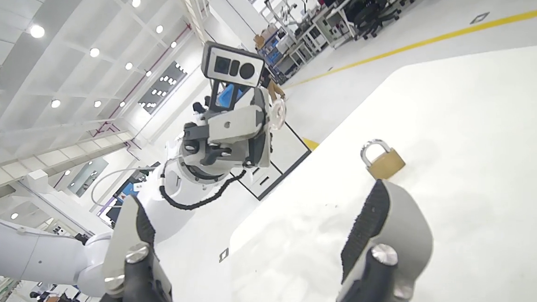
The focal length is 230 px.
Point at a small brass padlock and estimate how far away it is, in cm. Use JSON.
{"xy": [383, 158], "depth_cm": 30.2}
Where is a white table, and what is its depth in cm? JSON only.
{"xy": [464, 142], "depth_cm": 25.4}
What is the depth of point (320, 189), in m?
0.429
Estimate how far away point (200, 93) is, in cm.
576.5
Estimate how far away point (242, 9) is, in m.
5.042
